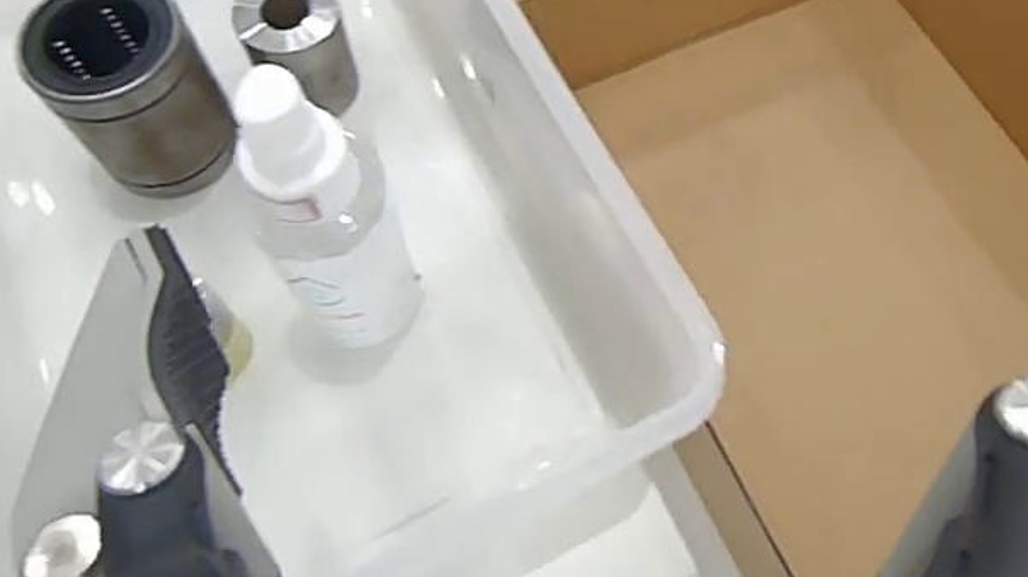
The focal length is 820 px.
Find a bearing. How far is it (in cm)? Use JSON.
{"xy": [123, 75], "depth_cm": 25.6}
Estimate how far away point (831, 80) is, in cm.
36.9
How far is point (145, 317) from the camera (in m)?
0.099
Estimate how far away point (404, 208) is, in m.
0.321
